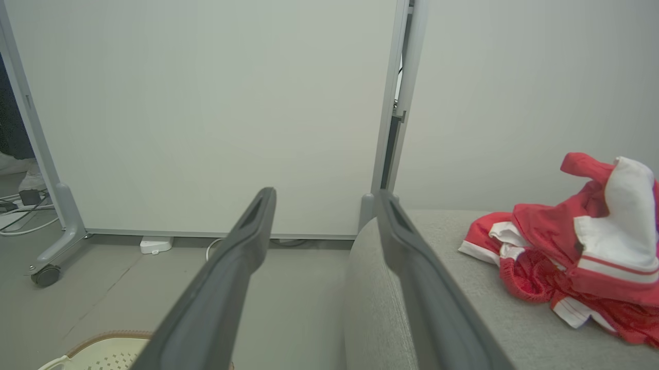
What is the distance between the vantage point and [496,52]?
63.3 cm

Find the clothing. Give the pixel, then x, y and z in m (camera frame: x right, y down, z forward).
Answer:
(567, 241), at (0.254, 0.062, 0.256)

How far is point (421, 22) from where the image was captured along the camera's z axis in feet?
1.98

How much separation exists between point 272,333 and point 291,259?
0.873 ft

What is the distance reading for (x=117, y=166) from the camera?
0.73m

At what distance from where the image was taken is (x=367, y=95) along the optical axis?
674 mm

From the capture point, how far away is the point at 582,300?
24.8 centimetres

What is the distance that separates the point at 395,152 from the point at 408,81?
195 mm

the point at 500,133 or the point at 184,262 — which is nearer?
the point at 500,133

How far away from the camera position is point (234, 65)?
0.63 m

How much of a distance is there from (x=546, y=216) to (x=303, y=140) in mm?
565

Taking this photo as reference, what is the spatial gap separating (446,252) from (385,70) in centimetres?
48.6

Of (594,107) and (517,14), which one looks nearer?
(517,14)

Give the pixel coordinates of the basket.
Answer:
[98,352]

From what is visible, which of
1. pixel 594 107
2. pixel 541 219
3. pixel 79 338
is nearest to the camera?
pixel 541 219

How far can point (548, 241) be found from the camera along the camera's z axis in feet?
0.90

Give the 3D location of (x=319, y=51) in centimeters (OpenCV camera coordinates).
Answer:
(-1.8, -32.8, 62.7)

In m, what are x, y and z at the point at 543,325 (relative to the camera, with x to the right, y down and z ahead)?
(0.223, 0.148, 0.247)

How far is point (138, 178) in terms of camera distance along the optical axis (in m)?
0.75
